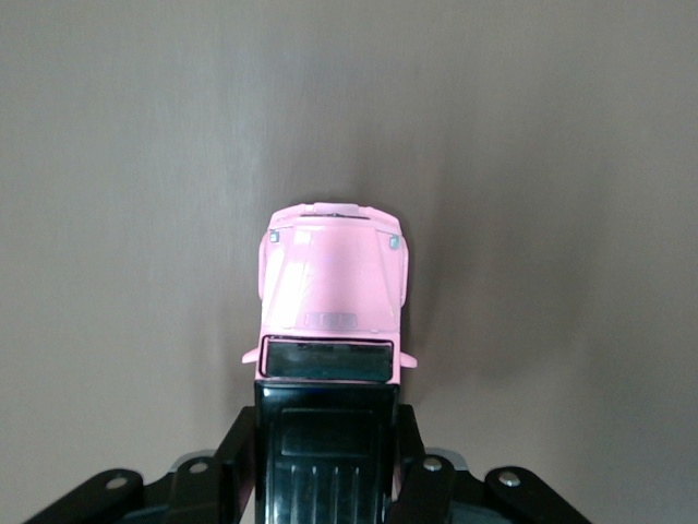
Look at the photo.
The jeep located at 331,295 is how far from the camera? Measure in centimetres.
13.7 centimetres
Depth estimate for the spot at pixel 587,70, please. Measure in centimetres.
15.7 centimetres
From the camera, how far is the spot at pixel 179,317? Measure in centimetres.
16.9 centimetres
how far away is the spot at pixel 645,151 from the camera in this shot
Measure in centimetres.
16.3 centimetres
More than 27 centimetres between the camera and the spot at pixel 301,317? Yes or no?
no
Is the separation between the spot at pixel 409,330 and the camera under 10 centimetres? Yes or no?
no
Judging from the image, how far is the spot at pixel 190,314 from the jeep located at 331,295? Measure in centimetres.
6.7 centimetres
